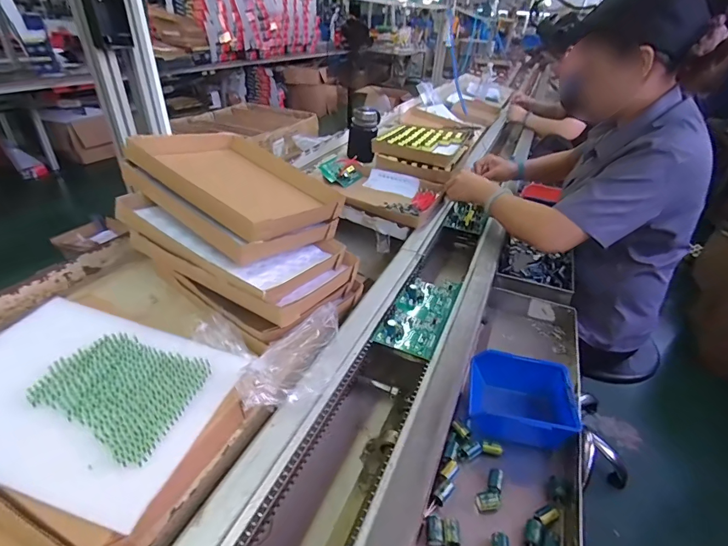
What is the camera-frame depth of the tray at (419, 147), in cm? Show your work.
Opposite edges: (373, 141), (472, 145)
Actual size across the view: about 31.0 cm
Size in pixels = sqrt((472 - 373)^2 + (145 - 141)^2) = 99 px
Focal length: about 390 px
Distance = focal length * actual size / size in pixels = 390 * 31.0 / 99 = 122.1 cm
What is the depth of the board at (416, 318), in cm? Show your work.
Opposite edges: (452, 283), (419, 358)
Actual size across the view: about 14.2 cm
Size in pixels = sqrt((452 - 419)^2 + (358 - 283)^2) = 82 px
Distance = focal length * actual size / size in pixels = 390 * 14.2 / 82 = 67.5 cm
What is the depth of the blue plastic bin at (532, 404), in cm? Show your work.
Opposite edges: (467, 403), (578, 403)
Actual size across the view: about 15.3 cm
Size in pixels = 578 - 467 = 111 px
Distance = focal length * actual size / size in pixels = 390 * 15.3 / 111 = 53.8 cm
